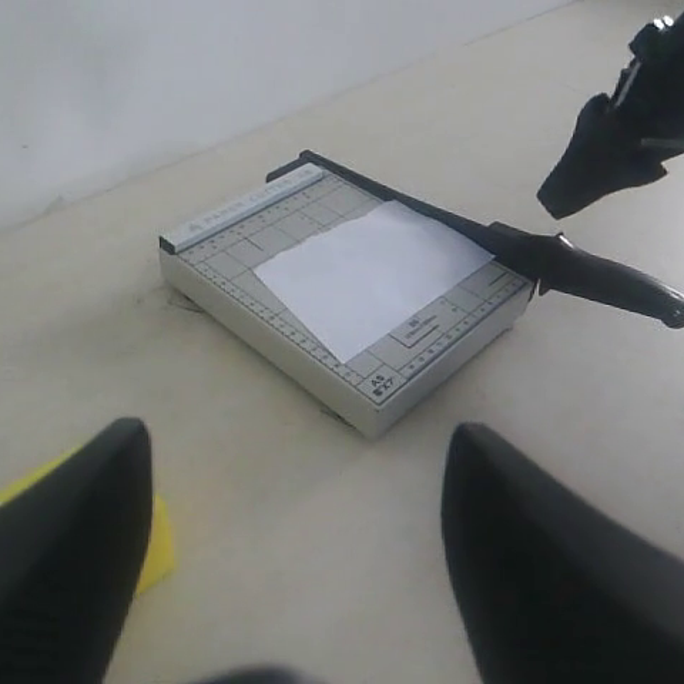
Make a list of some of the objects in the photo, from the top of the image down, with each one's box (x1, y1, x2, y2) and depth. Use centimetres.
1. paper cutter: [160, 164, 533, 437]; 52.3 cm
2. white paper sheet: [255, 202, 493, 363]; 50.3 cm

